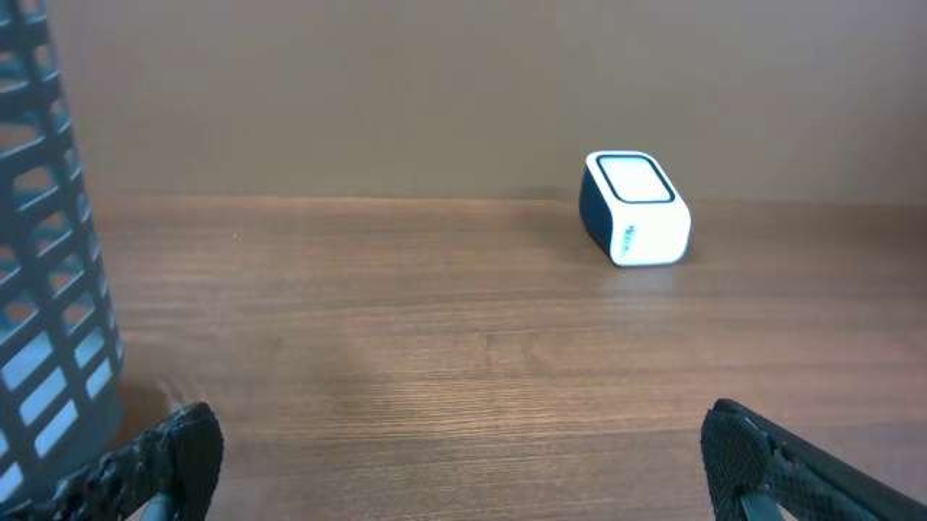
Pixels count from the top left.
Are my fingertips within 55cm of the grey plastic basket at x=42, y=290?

yes

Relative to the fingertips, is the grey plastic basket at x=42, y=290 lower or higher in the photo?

higher

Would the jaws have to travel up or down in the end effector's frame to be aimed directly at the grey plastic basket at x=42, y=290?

down

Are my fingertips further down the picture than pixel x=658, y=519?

no

